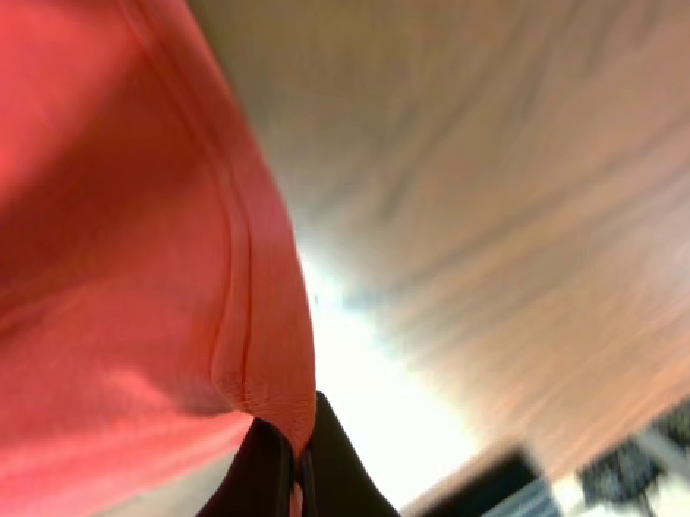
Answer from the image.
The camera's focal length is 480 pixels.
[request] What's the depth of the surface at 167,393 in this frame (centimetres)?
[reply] Its depth is about 18.8cm.
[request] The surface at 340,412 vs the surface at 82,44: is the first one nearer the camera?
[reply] No
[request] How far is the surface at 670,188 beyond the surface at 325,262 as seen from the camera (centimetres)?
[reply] Just about 5.5cm.
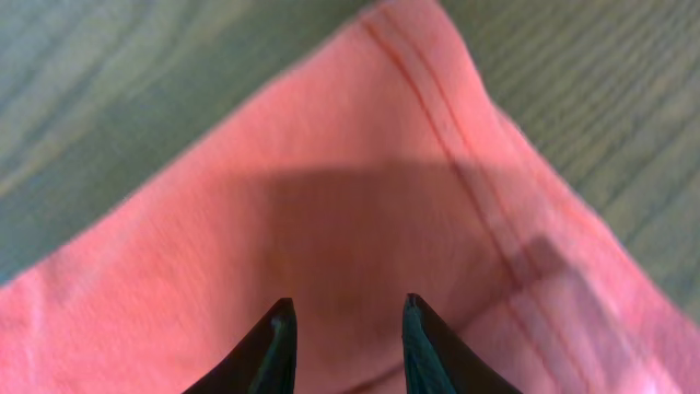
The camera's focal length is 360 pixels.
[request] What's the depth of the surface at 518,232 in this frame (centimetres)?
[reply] Its depth is about 10.6cm.
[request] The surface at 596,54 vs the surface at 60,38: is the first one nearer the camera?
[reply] Yes
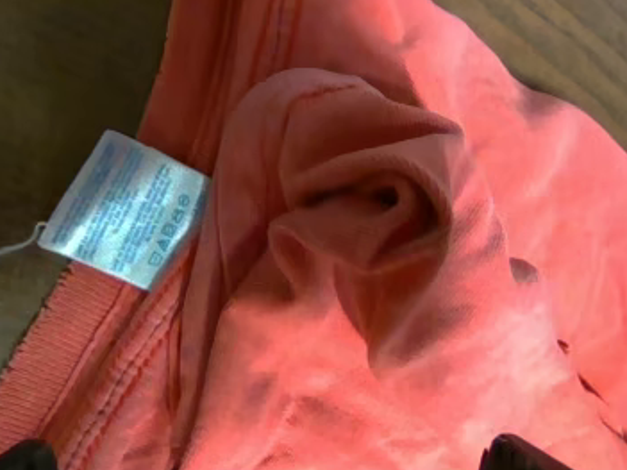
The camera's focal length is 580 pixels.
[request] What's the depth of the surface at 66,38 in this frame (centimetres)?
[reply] Its depth is about 13.8cm.
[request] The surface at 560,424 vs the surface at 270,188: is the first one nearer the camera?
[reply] No
